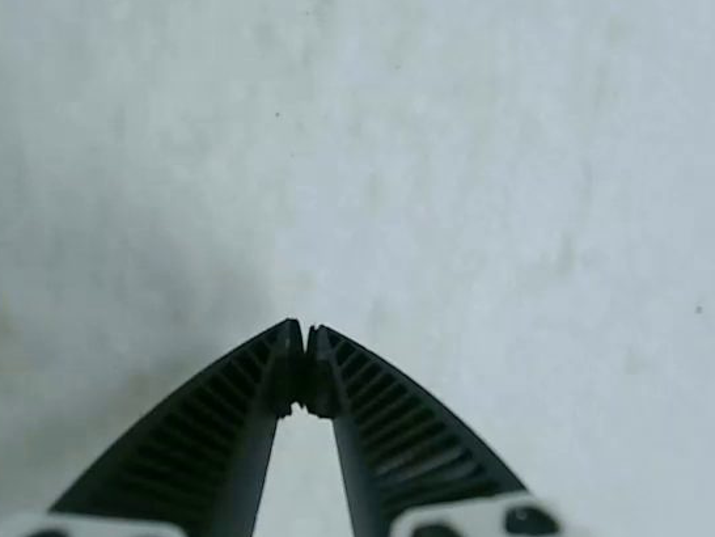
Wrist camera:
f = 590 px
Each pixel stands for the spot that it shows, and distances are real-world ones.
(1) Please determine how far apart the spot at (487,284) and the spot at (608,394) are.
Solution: About 6.7 cm.
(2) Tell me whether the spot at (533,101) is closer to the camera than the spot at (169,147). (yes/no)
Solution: No.
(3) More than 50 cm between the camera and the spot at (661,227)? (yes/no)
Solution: No.
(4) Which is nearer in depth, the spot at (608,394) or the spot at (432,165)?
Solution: The spot at (432,165).
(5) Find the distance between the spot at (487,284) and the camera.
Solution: About 18.7 cm.
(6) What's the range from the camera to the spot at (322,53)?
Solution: About 16.3 cm.
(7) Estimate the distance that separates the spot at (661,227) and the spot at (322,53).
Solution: About 13.9 cm.
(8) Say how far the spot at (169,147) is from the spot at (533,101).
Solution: About 11.5 cm.
